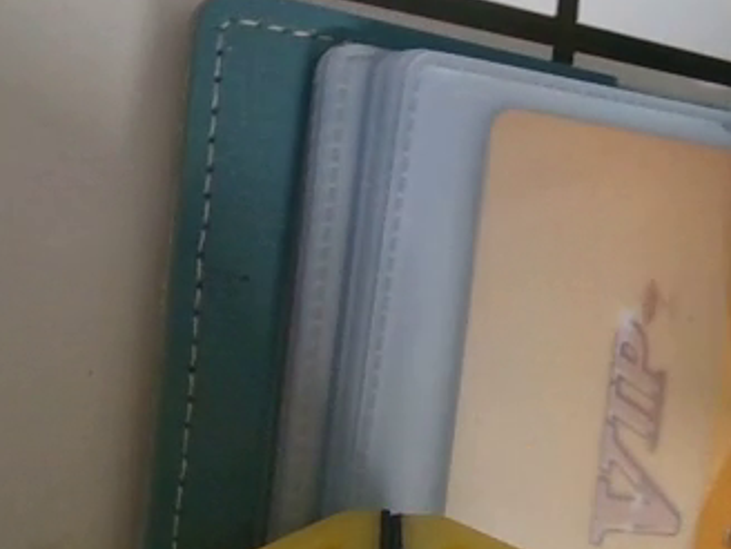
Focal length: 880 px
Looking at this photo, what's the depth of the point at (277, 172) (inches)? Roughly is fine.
4 in, roughly.

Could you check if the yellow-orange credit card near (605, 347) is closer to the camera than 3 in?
No

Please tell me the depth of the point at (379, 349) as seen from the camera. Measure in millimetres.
I'd say 95 mm.

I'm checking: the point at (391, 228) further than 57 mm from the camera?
Yes

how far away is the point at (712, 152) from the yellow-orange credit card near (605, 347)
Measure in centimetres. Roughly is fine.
3 cm or so.

